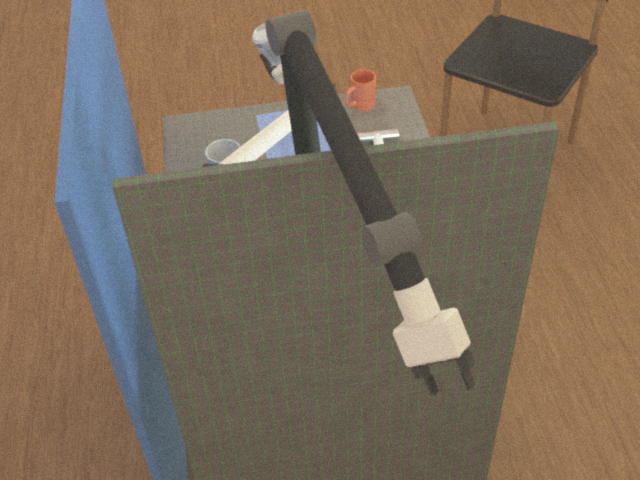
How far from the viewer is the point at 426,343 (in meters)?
1.22

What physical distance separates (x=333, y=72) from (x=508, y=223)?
2.45 m

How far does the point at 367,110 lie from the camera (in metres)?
2.32

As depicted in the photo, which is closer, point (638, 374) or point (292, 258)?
point (292, 258)

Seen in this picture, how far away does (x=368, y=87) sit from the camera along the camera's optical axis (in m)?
2.27

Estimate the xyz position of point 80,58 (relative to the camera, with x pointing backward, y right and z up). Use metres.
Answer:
(-1.620, -0.450, 0.341)

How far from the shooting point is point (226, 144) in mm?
2130

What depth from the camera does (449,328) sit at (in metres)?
1.20

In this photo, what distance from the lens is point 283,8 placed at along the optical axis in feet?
13.87

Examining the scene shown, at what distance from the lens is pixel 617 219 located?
3.14 metres

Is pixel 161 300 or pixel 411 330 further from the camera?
pixel 161 300

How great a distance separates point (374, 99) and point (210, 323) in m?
0.97

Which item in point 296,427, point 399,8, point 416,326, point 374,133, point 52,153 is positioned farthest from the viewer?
point 399,8

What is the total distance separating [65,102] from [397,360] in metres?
0.81

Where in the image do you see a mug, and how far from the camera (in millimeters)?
(362, 90), 2271 millimeters

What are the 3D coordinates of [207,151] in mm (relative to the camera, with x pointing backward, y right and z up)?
(-2103, -274, 216)

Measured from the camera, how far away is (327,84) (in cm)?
134.4

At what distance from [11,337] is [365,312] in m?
1.67
